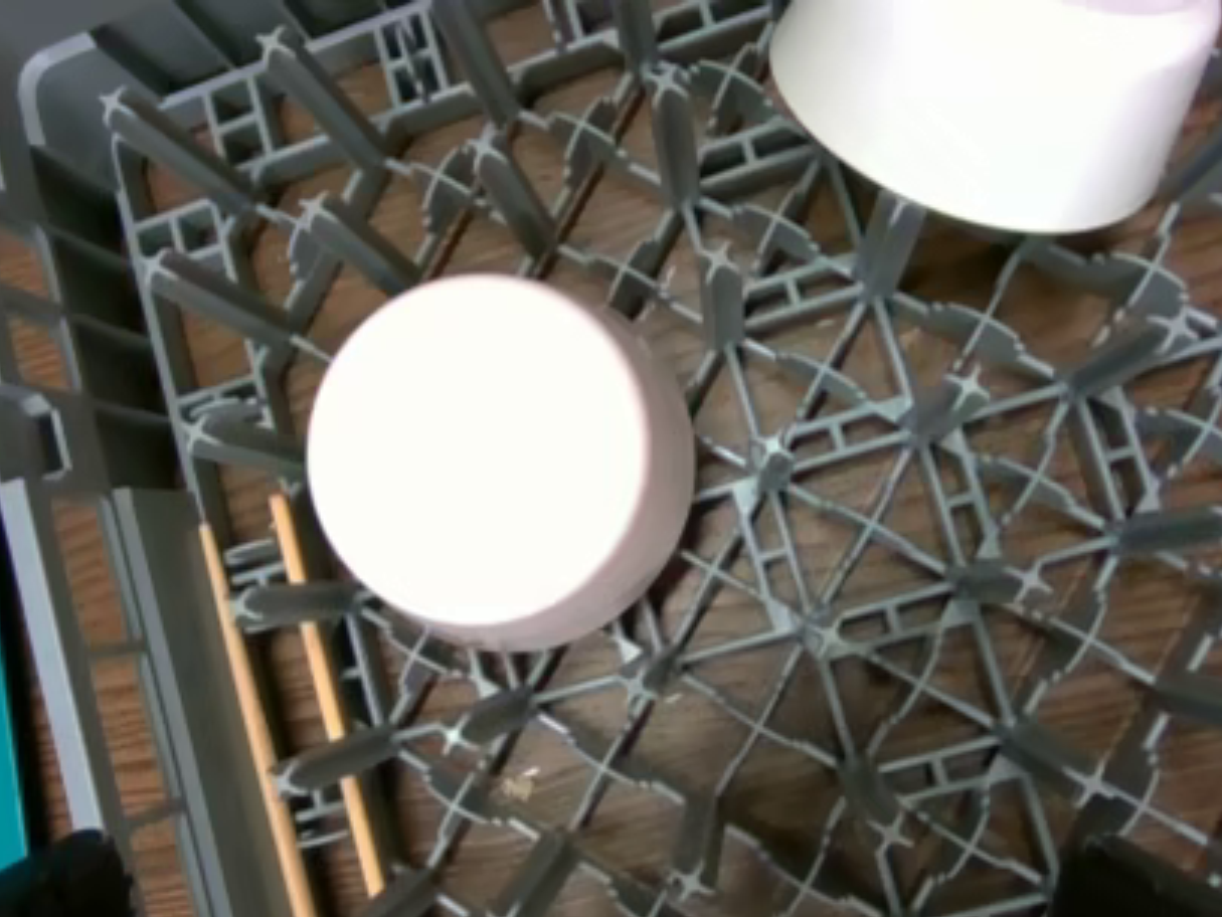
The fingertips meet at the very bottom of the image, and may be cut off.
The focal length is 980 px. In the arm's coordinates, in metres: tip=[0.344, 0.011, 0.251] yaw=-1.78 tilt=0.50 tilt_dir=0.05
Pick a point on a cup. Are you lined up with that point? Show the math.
Cup: at (997, 107)
Spot straight below the gripper: (696, 675)
Gap right in the image ≈ 0.077 m
Gap up in the image ≈ 0.148 m
Image right, in the arm's axes = (cos(yaw), sin(yaw)) = (cos(-1.78), sin(-1.78)) = (-0.208, -0.978)
Image up, in the arm's axes = (-sin(yaw), cos(yaw)) = (0.978, -0.208)
Move = gap right * image right + gap up * image up = 0.077 * (-0.208, -0.978) + 0.148 * (0.978, -0.208) = (0.129, -0.106) m
New position = tip + move = (0.344, 0.011) + (0.129, -0.106) = (0.473, -0.095) m
Length of the move = sqrt(0.129^2 + (-0.106)^2) = 0.167 m
Lined up (within 0.02 m)? 0.167 >= 0.02, so no
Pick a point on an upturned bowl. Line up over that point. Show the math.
Upturned bowl: at (499, 453)
Spot straight below the gripper: (696, 675)
Gap right in the image ≈ -0.050 m
Gap up in the image ≈ 0.067 m
Image right, in the arm's axes = (cos(yaw), sin(yaw)) = (cos(-1.78), sin(-1.78)) = (-0.208, -0.978)
Image up, in the arm's axes = (-sin(yaw), cos(yaw)) = (0.978, -0.208)
Move = gap right * image right + gap up * image up = -0.050 * (-0.208, -0.978) + 0.067 * (0.978, -0.208) = (0.076, 0.035) m
New position = tip + move = (0.344, 0.011) + (0.076, 0.035) = (0.420, 0.046) m
Length of the move = sqrt(0.076^2 + 0.035^2) = 0.084 m
Lined up to begin with (within 0.02 m)? 0.084 >= 0.02, so no
